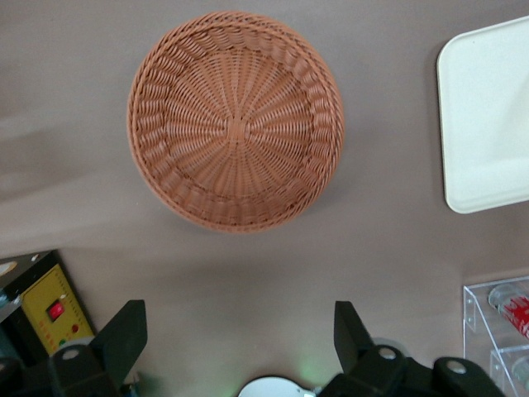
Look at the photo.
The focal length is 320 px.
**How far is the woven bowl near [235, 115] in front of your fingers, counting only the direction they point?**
Roughly 0.319 meters.

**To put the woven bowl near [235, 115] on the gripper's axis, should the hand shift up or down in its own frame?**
Move up.

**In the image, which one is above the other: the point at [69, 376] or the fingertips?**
In the image, the fingertips are above the point at [69, 376].

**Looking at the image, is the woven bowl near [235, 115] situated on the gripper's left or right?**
The woven bowl near [235, 115]? left.

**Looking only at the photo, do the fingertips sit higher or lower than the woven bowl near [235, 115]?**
The fingertips are lower in the photo.

